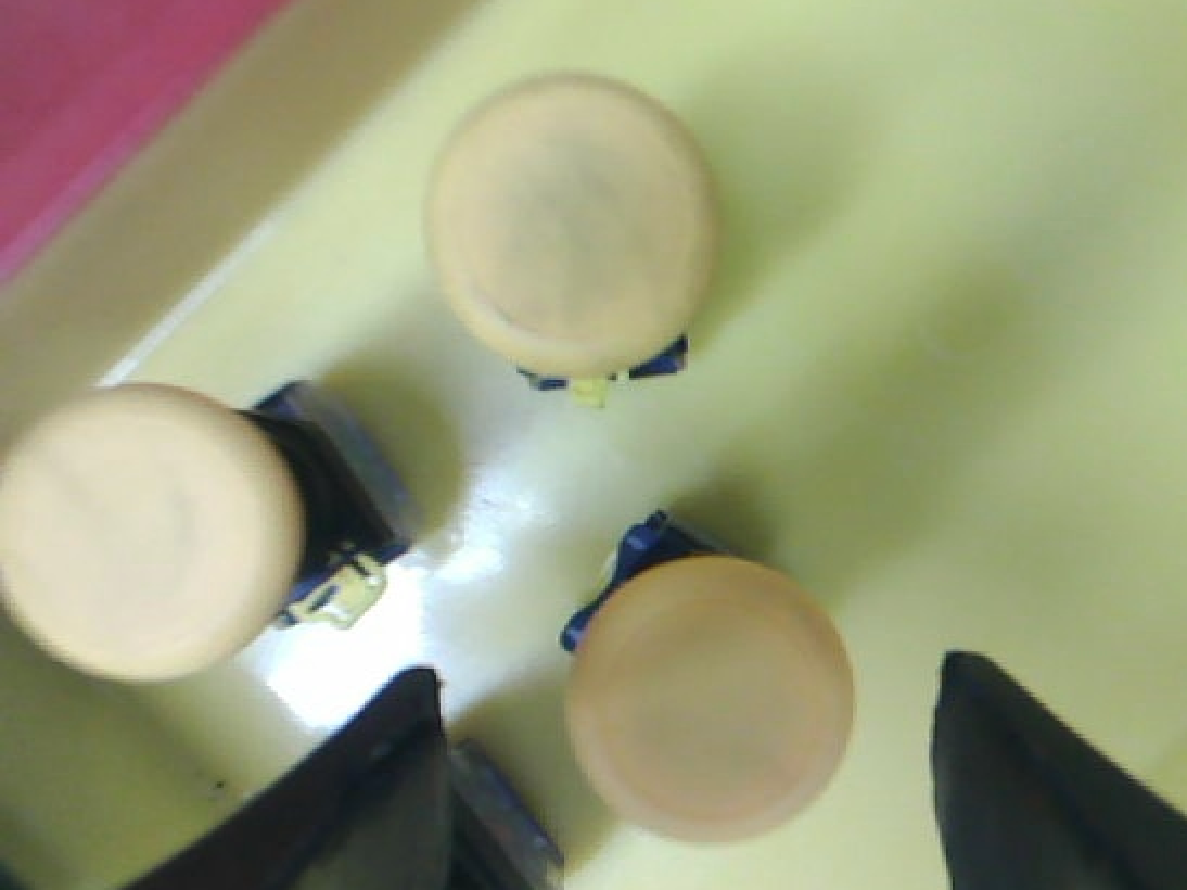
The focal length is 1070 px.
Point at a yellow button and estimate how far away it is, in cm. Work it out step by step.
Location: (152, 511)
Edges: (151, 385), (151, 678)
Apparent size = 678 - 385 = 293 px
True size ≈ 3.8 cm
Distance from the camera = focal length × true size / apparent size = 1070 × 3.8 / 293 = 13.9 cm
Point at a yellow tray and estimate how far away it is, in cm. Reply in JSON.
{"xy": [1034, 385], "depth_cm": 21.7}
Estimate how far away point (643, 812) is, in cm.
14.6
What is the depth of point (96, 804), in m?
0.193
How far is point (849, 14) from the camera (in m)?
0.214
